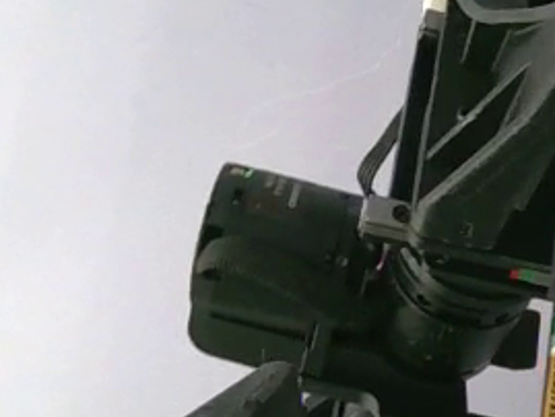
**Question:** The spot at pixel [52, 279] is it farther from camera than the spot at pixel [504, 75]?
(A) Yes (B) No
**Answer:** A

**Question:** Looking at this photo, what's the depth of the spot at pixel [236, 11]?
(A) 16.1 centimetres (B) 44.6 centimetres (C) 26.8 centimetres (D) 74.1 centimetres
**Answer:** D

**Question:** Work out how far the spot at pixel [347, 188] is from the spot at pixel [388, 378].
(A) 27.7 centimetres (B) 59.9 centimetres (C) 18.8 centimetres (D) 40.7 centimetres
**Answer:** D

